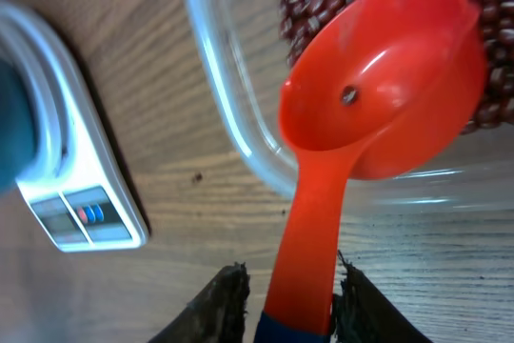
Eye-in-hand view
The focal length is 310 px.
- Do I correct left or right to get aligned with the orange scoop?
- It's right for the orange scoop.
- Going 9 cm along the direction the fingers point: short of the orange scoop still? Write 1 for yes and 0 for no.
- 0
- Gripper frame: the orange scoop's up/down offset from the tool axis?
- Shift 5.0 cm up to line up.
